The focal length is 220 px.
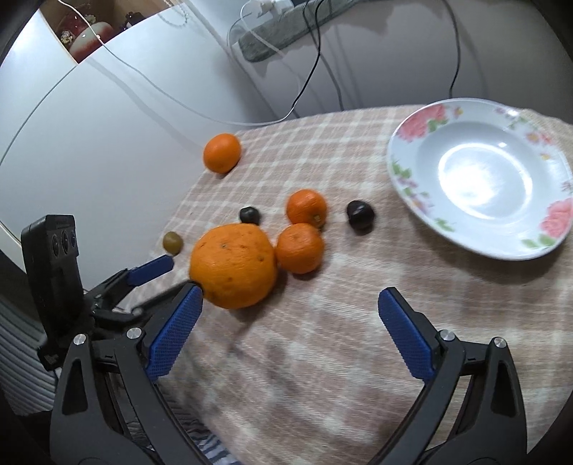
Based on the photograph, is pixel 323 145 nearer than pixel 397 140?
No

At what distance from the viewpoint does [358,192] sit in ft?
0.654

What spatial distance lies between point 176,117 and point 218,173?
0.560 feet

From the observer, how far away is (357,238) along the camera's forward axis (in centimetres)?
17.4

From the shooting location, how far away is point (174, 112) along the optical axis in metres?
0.368

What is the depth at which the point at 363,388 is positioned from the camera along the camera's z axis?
0.103 metres

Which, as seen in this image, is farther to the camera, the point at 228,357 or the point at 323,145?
the point at 323,145

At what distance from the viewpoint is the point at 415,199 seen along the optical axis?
0.430 feet

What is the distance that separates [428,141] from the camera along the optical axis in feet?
0.544

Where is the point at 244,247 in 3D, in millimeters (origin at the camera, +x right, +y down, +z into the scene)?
(-33, 16, 160)

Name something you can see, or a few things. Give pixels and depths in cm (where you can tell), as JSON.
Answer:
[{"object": "big orange", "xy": [232, 265], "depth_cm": 15.1}, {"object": "flowered white plate", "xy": [480, 177]}]

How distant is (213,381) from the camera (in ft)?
0.494

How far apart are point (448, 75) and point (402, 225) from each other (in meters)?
0.355

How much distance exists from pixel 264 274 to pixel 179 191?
0.344 m

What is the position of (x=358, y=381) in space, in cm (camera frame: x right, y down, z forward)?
(4.3, 9.8, 10.8)

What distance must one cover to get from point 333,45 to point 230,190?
1.151 feet

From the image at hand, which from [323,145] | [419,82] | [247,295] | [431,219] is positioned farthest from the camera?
[419,82]

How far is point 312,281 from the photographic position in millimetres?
169
